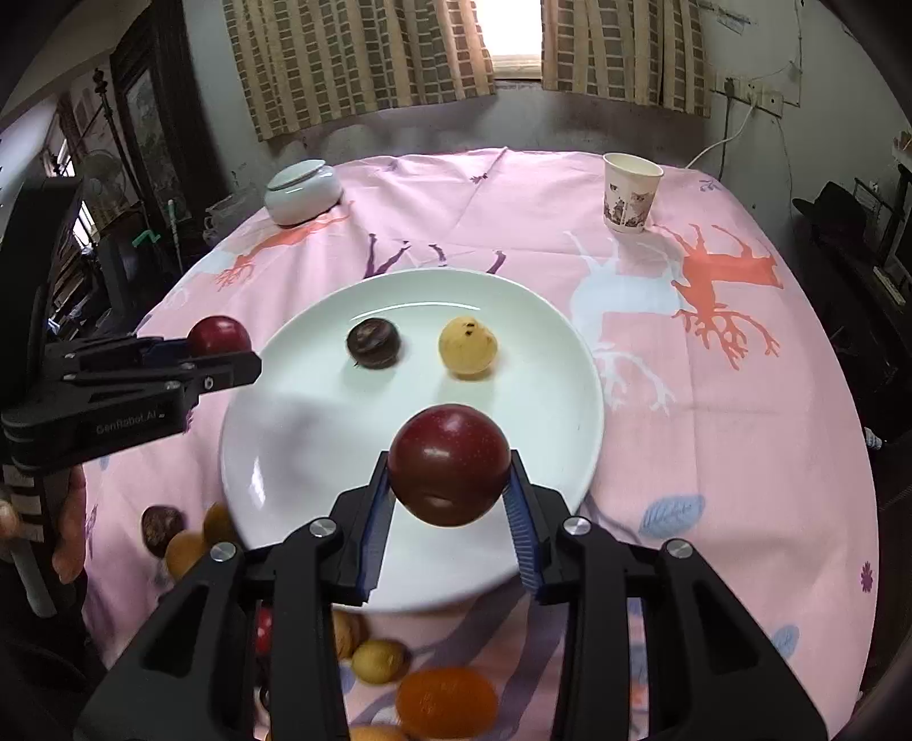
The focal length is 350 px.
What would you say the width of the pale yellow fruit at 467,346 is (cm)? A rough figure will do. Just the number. 4
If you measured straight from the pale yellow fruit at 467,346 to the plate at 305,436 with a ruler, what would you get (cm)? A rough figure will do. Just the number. 13
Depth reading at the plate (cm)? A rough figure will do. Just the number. 23
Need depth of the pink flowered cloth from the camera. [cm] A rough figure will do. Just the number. 17
